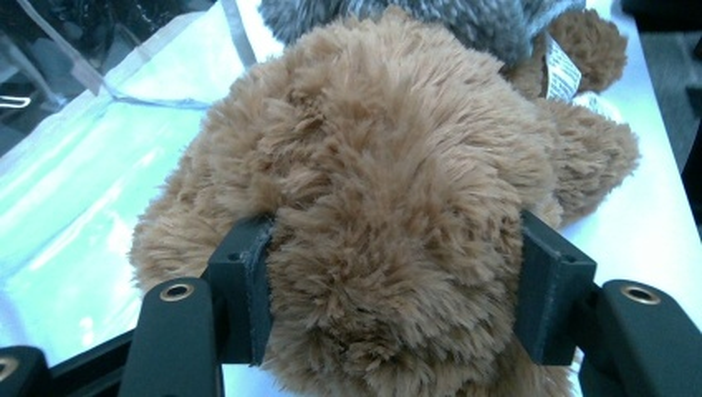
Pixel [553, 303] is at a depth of 70 mm.
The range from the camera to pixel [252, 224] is 82 mm.
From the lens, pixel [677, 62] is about 1164 mm away.
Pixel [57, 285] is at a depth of 236 mm.
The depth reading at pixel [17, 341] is 214 mm.
